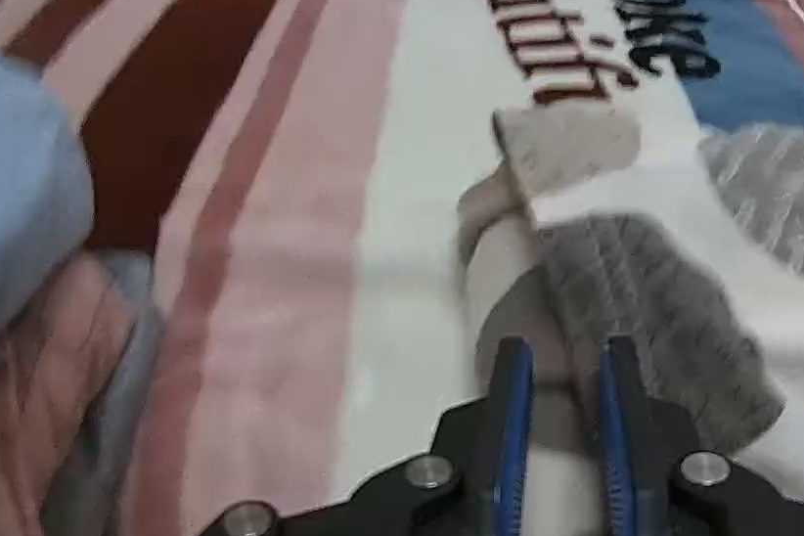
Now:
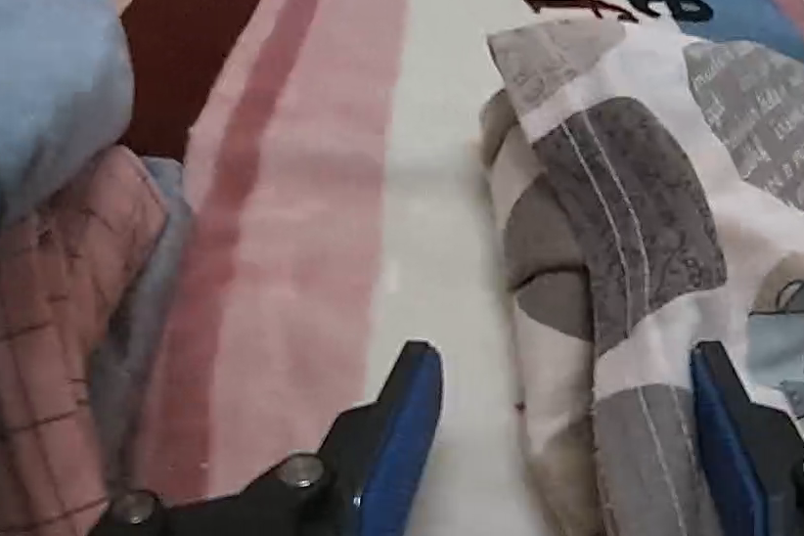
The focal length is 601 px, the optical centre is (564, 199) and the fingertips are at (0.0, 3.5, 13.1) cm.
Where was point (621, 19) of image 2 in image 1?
[621, 84]
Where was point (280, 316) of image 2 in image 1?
[247, 428]
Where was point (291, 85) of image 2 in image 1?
[265, 171]
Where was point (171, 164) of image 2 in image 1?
[142, 261]
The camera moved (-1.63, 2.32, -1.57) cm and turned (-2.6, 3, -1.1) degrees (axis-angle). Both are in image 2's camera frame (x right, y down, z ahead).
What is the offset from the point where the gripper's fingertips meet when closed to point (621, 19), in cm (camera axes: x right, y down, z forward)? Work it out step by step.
Match in image 1: (621, 84)
Lens distortion: too large to triangulate
Depth ≈ 29.9 cm
Right of the camera ≈ 3.0 cm
Down from the camera ≈ -9.3 cm
From the fingertips = (right, down, depth) - fingertips = (3.0, -9.3, 29.9) - (0.0, 3.5, 13.1) = (3.0, -12.8, 16.8) cm
Would the fingertips close on that exact spot? no
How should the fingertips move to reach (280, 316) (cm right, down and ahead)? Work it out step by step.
Match in image 1: (247, 428)
Lens distortion: too large to triangulate
Depth ≈ 15.7 cm
Right of the camera ≈ -8.2 cm
Down from the camera ≈ 3.4 cm
From the fingertips = (right, down, depth) - fingertips = (-8.2, 3.4, 15.7) - (0.0, 3.5, 13.1) = (-8.2, -0.1, 2.6) cm
Would the fingertips close on that exact spot? no
